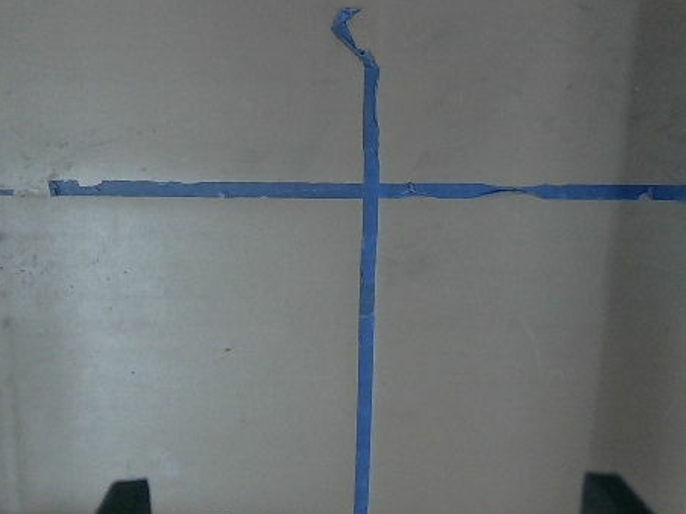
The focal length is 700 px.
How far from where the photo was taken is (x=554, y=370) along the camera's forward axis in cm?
48.8

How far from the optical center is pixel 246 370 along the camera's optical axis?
48.4cm

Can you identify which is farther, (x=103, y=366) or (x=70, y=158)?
(x=103, y=366)

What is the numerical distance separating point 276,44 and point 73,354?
251 millimetres

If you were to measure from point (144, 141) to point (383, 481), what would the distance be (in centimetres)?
28.7

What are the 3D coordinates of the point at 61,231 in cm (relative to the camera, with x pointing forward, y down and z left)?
(45.9, -1.7, 18.7)

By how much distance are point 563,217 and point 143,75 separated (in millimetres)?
287

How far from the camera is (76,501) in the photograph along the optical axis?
1.653 ft

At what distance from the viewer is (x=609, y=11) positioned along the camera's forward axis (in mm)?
436

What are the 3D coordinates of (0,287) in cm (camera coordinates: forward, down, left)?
(46.7, 2.1, 23.2)

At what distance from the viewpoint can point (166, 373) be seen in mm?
483

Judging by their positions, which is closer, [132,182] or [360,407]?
[132,182]

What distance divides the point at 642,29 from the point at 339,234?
0.751 ft

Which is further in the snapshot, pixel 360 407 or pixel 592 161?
pixel 360 407

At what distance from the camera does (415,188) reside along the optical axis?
458 millimetres

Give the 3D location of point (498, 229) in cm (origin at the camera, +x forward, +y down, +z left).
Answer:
(46.5, -1.8, -10.2)

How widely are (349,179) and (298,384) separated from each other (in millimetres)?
146

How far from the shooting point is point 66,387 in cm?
48.4

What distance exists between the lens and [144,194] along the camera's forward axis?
45.5 cm

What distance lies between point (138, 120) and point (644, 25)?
0.32 meters

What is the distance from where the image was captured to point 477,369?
0.49 meters
